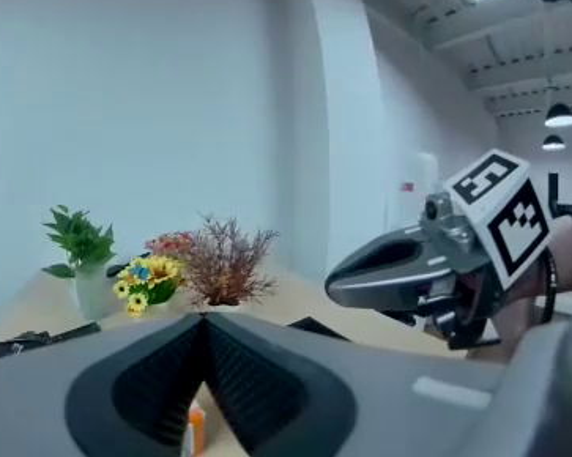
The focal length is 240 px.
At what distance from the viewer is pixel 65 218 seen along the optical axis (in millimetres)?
468

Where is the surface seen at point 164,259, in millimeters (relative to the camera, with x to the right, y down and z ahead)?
(-291, 83, 531)

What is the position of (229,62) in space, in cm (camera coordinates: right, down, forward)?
(-23.9, -85.3, 102.8)

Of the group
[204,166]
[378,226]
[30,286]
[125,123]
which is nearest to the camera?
[30,286]

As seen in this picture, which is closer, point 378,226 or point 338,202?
point 338,202

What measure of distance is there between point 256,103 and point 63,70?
0.953 meters

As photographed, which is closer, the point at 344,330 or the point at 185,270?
the point at 185,270

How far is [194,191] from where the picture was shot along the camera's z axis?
1027 millimetres

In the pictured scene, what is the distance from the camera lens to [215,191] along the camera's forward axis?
1.090 metres

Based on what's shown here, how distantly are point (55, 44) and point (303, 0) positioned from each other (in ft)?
4.544

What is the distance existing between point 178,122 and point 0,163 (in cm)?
81.7

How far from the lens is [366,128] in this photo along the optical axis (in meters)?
1.344

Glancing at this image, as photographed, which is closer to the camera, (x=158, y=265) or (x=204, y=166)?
(x=158, y=265)

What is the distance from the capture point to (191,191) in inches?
40.05

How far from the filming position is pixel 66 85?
58.1cm

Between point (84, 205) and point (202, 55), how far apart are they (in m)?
0.917

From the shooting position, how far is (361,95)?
1.313 metres

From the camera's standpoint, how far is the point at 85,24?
55.7 cm

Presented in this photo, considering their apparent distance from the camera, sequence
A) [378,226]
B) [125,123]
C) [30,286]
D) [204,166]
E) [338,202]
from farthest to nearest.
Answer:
[378,226] → [338,202] → [204,166] → [125,123] → [30,286]

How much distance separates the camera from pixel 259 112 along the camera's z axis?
46.44 inches

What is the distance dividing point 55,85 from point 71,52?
0.564ft

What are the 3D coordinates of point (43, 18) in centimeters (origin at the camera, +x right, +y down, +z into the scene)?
(-95.7, -92.8, 41.8)

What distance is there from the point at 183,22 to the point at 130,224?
3.411 ft
